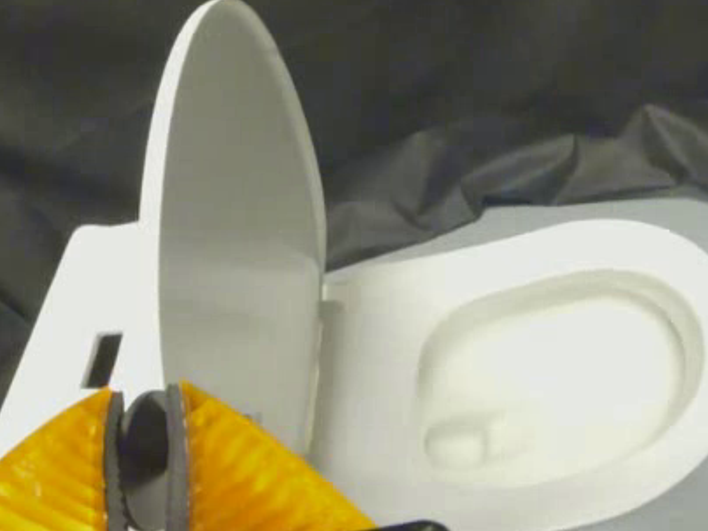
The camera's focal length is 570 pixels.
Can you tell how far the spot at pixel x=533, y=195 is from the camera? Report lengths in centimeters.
125.6 cm

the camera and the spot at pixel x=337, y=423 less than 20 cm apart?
no

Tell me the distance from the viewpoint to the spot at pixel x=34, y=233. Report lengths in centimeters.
118.8 cm

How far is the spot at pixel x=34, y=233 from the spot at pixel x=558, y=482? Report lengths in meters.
1.249 m

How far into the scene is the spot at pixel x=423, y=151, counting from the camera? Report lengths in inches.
48.0 in

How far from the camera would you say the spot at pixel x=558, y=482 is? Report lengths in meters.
0.417 m

